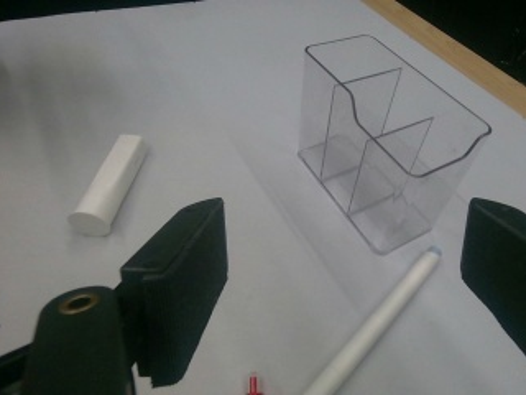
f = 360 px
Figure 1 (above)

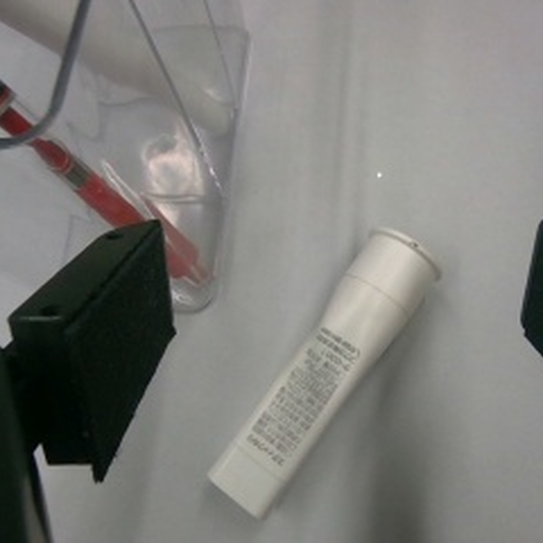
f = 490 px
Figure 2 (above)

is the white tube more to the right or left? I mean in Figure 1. Left.
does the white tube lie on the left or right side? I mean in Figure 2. Right.
